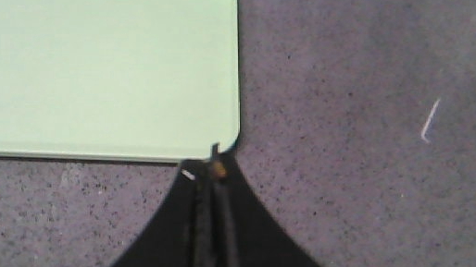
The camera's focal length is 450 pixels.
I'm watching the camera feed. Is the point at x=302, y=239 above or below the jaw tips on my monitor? below
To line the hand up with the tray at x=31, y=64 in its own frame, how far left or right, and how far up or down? 16.4 centimeters left, then 7.7 centimeters down
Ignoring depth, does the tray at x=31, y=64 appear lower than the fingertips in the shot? no
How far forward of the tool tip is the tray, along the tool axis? approx. 30.4 centimeters
